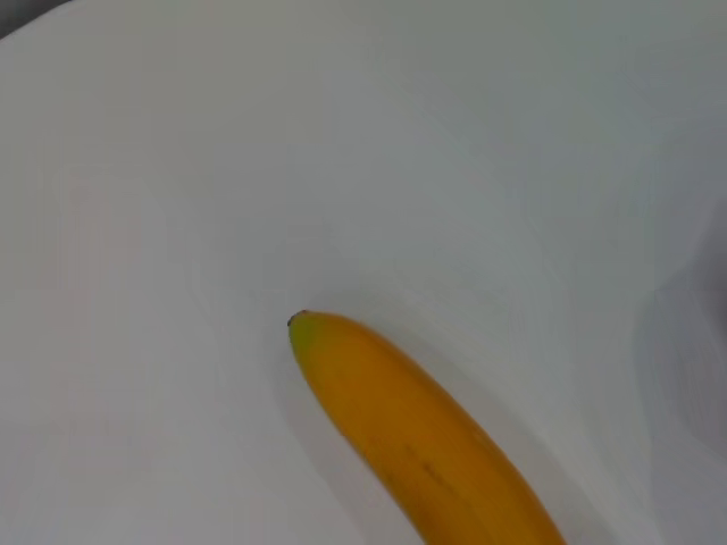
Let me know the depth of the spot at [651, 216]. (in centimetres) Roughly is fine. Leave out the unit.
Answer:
28
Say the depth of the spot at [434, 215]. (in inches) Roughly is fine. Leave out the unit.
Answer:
12
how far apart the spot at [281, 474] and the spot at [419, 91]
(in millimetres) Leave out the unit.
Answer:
185
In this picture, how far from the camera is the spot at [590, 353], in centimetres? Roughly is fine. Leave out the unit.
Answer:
26
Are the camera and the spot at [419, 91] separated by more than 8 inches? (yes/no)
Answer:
yes
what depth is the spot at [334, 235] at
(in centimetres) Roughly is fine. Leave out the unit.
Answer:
31
